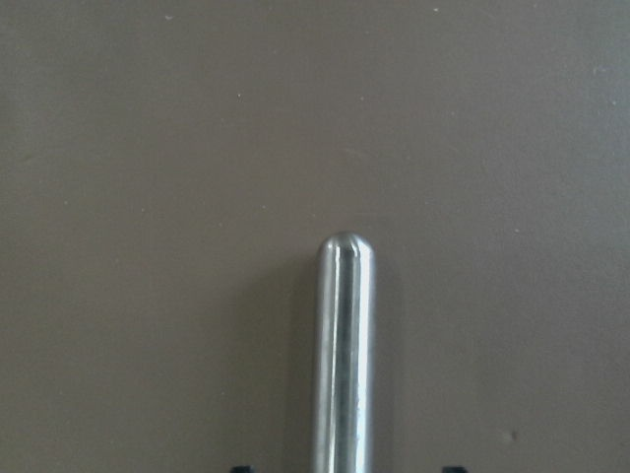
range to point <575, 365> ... 7.7 inches
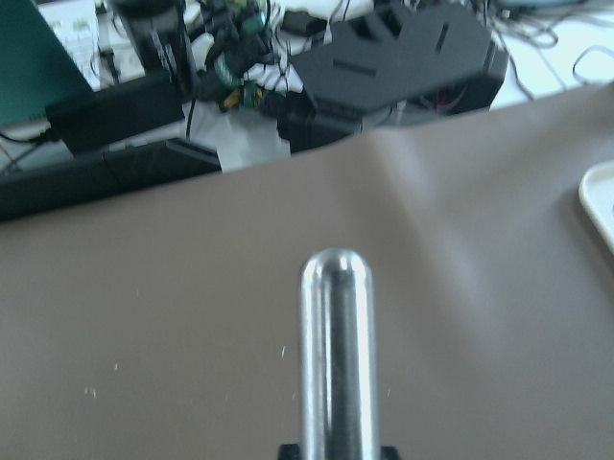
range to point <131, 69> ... 25.9 inches
